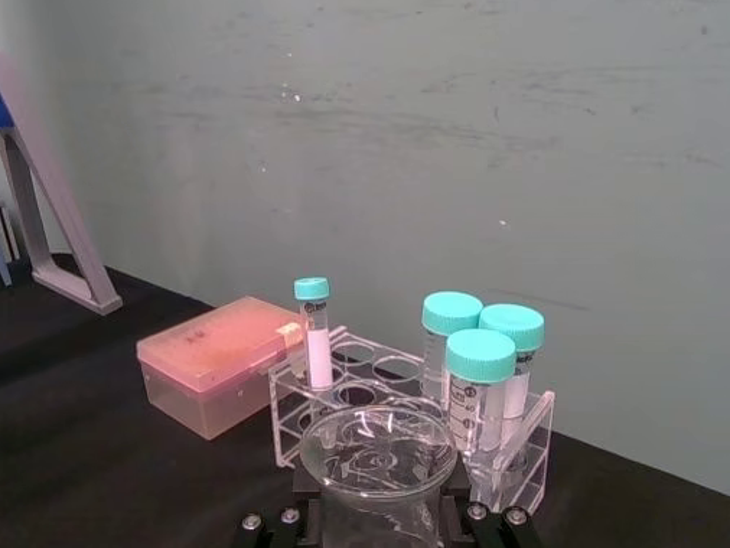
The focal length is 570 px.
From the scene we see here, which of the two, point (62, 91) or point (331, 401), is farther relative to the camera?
point (62, 91)

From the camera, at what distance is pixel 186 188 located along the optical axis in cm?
104.0

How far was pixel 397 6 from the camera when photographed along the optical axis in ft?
2.223

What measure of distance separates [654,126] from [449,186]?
0.237 m

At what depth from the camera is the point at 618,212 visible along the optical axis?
0.612m

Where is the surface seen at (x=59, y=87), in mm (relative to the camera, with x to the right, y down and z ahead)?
(-661, -406, 1187)

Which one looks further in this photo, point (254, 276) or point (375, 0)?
point (254, 276)

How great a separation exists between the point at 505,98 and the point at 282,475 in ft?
1.550

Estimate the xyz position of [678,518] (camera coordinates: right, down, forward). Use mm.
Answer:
(182, 142, 339)

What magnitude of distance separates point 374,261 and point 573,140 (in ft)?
1.068

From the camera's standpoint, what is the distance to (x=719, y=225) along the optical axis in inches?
22.11

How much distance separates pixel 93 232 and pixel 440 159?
0.955 meters

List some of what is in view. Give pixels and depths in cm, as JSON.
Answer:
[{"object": "pipette stand", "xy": [13, 179], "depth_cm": 59.9}]

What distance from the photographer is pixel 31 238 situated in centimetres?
65.8

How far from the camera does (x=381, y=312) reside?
0.854 meters

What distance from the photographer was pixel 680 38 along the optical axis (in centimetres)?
52.8

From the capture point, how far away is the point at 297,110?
822 millimetres
